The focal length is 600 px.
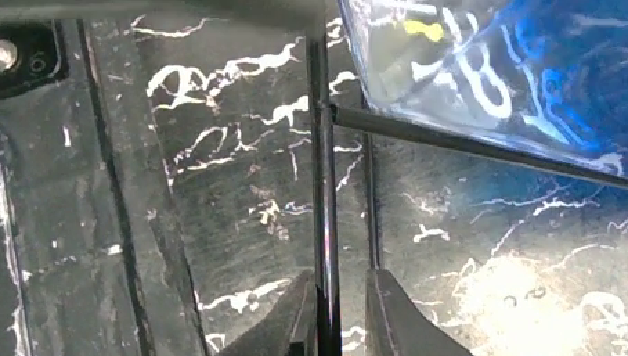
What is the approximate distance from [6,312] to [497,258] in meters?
0.277

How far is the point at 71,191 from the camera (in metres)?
0.365

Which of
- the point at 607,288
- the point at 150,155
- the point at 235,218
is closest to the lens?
the point at 607,288

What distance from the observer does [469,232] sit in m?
0.317

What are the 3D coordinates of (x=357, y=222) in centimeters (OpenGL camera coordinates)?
(2.4, -2.4, -32.9)

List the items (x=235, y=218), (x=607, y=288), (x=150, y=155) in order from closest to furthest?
(x=607, y=288)
(x=235, y=218)
(x=150, y=155)

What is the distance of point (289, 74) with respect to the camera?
356 millimetres

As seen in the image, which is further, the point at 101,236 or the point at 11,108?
the point at 11,108

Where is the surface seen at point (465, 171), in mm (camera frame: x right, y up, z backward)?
(83, 4, -325)

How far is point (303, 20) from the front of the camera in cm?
10.3

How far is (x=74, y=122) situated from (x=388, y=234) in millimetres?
204

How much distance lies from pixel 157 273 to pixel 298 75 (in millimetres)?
140

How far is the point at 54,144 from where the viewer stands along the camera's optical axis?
374mm

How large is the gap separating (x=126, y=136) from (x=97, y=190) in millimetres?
36

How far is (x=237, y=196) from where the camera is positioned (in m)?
0.344

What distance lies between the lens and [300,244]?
1.087 feet

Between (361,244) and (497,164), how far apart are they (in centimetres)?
8.6

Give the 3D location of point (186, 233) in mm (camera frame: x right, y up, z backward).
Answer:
(-72, -32, -345)

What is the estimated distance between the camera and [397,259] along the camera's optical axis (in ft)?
1.051

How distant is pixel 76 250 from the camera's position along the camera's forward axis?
35.5 cm

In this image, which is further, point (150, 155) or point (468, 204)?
point (150, 155)

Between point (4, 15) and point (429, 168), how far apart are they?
0.820 feet

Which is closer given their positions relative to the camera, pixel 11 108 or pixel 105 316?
pixel 105 316
